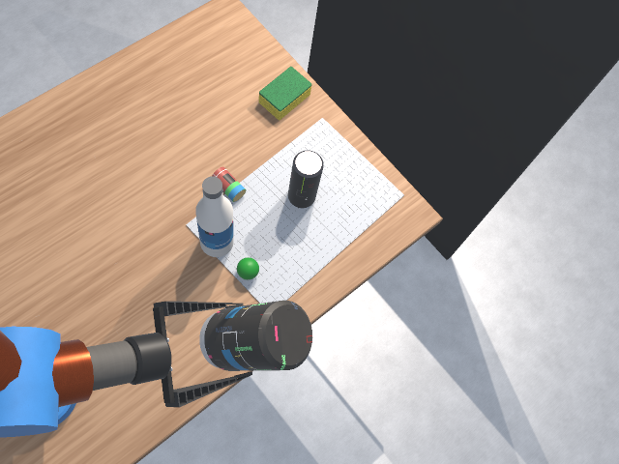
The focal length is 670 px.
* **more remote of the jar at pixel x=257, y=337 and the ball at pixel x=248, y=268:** The ball
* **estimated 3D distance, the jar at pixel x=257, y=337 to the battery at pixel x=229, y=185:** 46.9 cm
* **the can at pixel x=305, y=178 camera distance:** 113.5 cm
